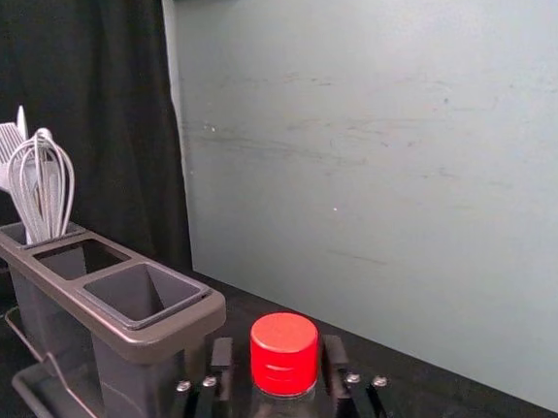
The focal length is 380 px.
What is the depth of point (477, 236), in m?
0.61
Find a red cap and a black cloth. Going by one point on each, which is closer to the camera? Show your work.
Red cap: at (283, 337), depth ≈ 14.8 cm
Black cloth: at (68, 48), depth ≈ 80.0 cm
Comparison: 14.8 < 80.0
Answer: red cap
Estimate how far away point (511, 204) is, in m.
0.56
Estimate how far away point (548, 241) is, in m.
0.55
